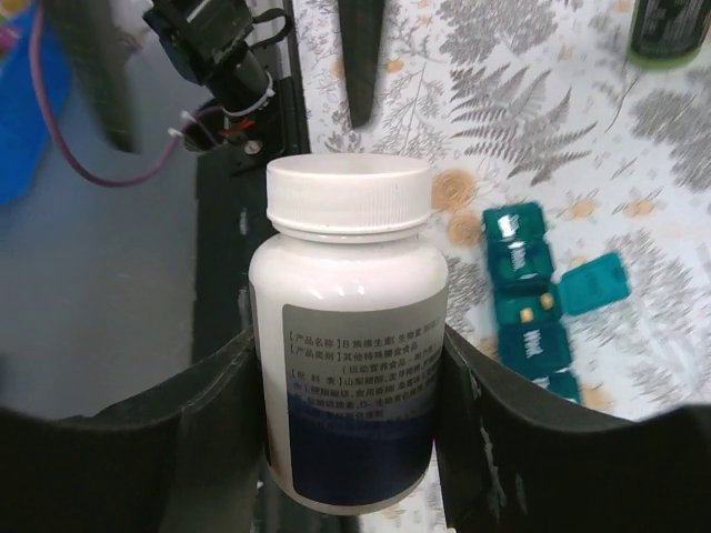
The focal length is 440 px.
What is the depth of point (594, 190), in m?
0.308
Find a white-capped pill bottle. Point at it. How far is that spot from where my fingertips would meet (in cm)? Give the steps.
Where the fingertips would meet: pixel (351, 327), depth ≈ 14.9 cm
White-capped pill bottle: pixel (349, 288), depth ≈ 9.0 cm
Forward = object depth - fingertip depth = 9.0 - 14.9 = -5.9 cm
Right of the fingertips ≈ 0.0 cm
Down from the fingertips ≈ -1.6 cm
Distance = √(forward² + right² + down²) = √((-5.9)² + 0.0² + (-1.6)²) = 6.1 cm
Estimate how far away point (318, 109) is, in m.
0.455
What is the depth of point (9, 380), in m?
0.446
